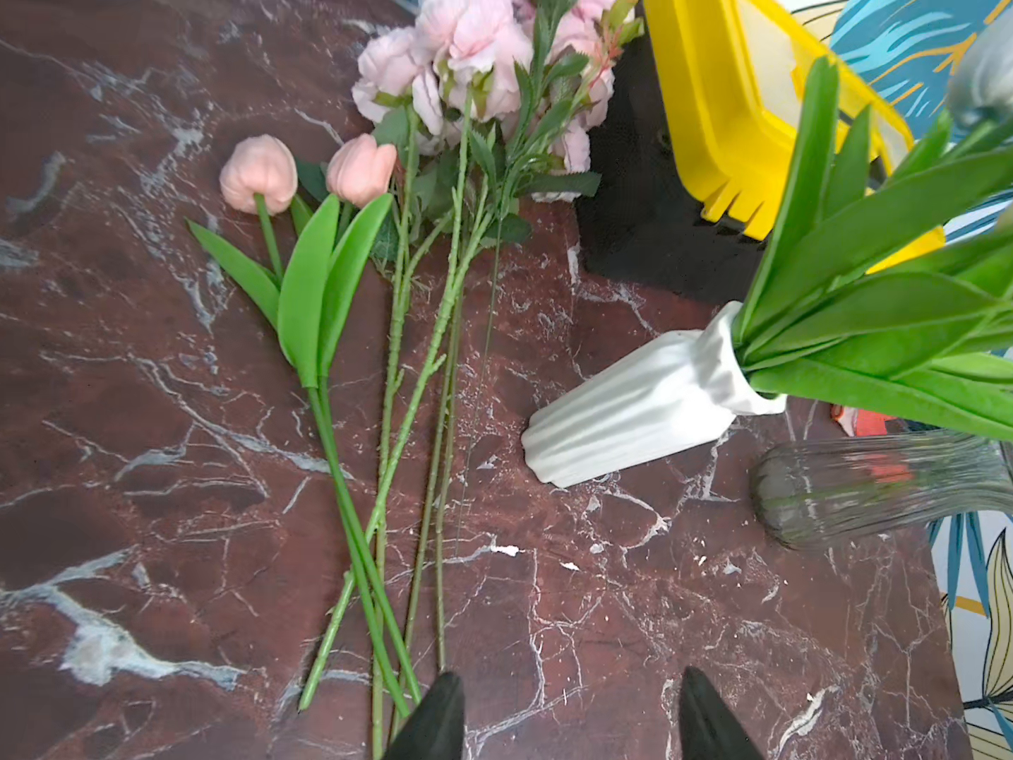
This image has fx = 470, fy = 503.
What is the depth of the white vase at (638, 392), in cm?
24.8
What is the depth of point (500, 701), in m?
0.298
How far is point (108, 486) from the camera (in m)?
0.222
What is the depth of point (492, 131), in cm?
32.2
